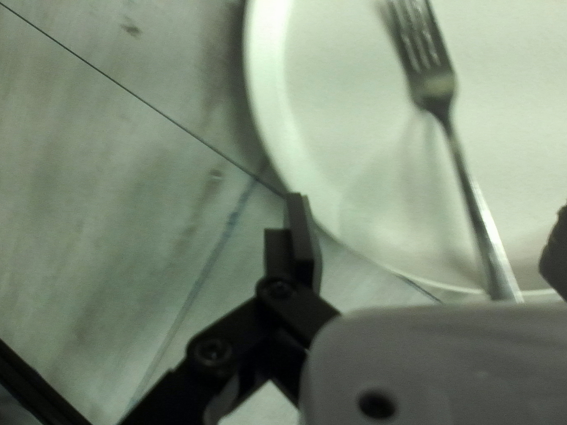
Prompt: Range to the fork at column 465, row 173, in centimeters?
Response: 22.4 cm

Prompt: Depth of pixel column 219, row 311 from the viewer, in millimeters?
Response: 307 mm

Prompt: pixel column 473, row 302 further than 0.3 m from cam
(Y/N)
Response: N

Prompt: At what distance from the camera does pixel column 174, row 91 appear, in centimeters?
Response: 27.5 cm

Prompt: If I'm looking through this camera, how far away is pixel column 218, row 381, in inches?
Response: 3.6 in

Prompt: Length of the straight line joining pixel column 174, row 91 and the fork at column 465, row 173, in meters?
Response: 0.182 m

